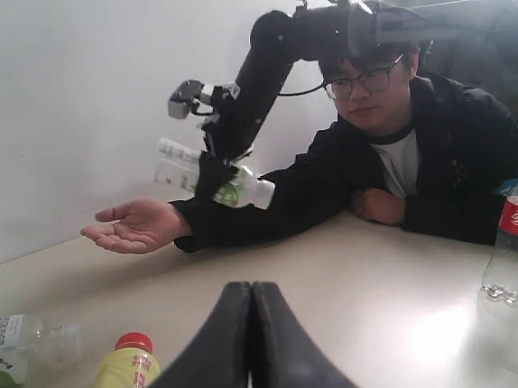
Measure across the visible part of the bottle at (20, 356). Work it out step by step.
Actual size ≈ 7.0 cm
Endpoints: (16, 315), (24, 382)
Size in the image = √((24 − 16)² + (382 − 315)²) = 67 px
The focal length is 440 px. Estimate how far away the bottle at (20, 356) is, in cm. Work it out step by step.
Depth = focal length × actual size ÷ size in the image = 440 × 7.0 ÷ 67 = 46.0 cm
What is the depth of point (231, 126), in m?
0.544
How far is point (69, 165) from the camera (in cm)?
75.1
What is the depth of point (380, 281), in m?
0.730
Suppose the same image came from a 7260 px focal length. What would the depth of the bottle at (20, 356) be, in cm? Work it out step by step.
Depth = focal length × actual size ÷ size in the image = 7260 × 7.0 ÷ 67 = 758.5 cm
